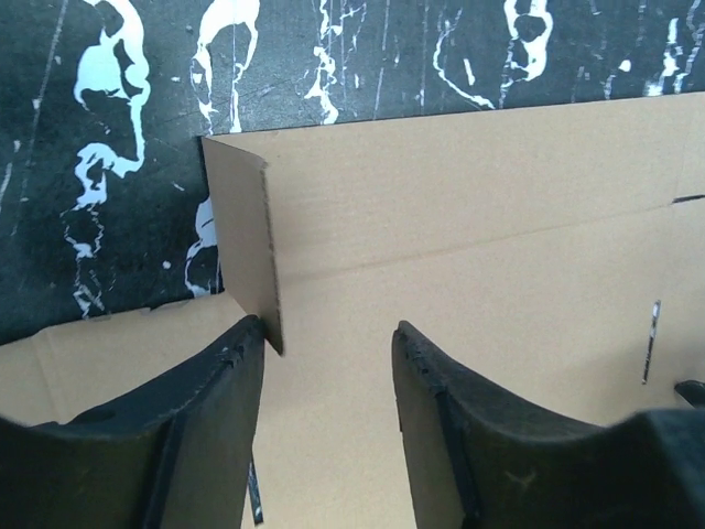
At what distance from the camera does the surface at (549, 107) appear?
Maybe 224 millimeters.
Say whether the surface at (658, 194) is located less than 620 millimeters from the camera that shot this.
Yes
The surface at (216, 427) further away than the surface at (149, 505)?
Yes
What is the distance between the camera and the surface at (588, 86)?
The depth is 229 millimeters.
What is the direct line distance between the surface at (588, 86) and the surface at (549, 107)?
They're about 25 millimeters apart.
